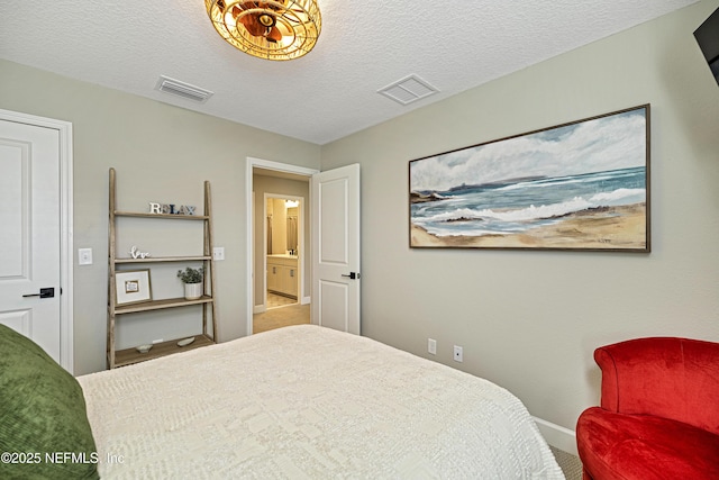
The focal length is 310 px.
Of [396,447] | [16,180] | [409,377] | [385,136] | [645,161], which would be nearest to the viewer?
[396,447]

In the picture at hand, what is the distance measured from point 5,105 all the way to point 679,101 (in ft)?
13.2

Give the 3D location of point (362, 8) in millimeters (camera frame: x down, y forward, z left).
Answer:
(-1179, 1591, -14)

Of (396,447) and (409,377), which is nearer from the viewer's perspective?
(396,447)

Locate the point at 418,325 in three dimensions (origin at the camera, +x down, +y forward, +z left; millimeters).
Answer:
(770, 2814, -532)

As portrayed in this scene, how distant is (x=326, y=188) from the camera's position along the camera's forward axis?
3590mm

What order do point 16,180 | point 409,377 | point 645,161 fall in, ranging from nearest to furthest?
point 409,377 → point 645,161 → point 16,180

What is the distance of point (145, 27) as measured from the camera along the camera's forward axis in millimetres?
1752

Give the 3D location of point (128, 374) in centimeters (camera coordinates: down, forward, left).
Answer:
(60, 139, 103)

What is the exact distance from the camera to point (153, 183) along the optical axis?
2650mm

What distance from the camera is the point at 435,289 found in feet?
8.86

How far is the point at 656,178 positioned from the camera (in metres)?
1.67

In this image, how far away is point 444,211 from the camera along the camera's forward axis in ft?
8.55

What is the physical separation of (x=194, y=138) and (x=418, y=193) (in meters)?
2.11

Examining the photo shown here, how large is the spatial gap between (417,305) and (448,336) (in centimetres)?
39

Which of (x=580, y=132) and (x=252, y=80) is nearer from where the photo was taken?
(x=580, y=132)

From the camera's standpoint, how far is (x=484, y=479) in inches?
36.5

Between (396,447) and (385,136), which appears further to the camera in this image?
(385,136)

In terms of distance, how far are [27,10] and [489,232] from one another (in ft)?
9.84

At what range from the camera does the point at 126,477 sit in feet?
2.56

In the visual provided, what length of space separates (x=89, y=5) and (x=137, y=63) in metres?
0.53

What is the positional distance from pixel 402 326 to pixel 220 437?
7.10 ft

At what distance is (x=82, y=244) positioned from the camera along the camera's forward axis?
2320 mm
